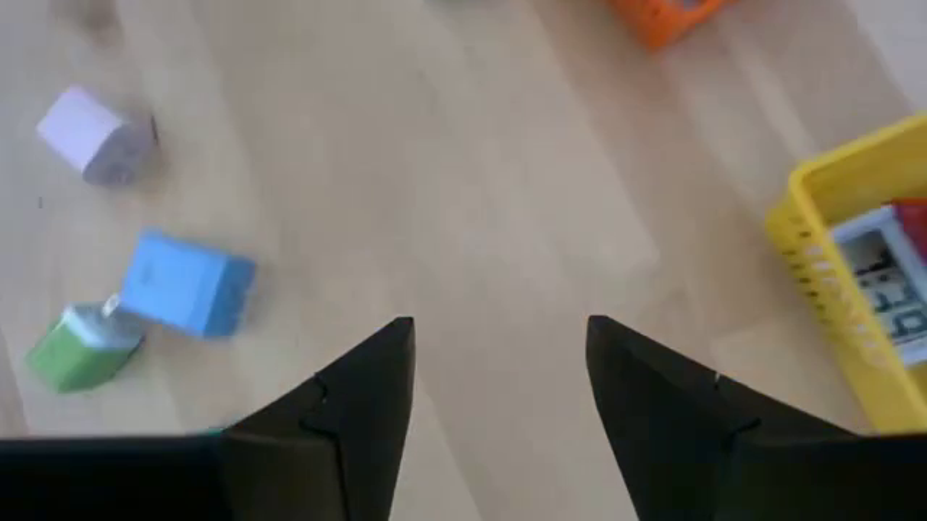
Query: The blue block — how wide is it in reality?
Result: 1.7 inches.
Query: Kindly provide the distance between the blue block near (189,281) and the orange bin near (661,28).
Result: 10.6 inches.
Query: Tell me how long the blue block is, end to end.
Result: 2.5 inches.
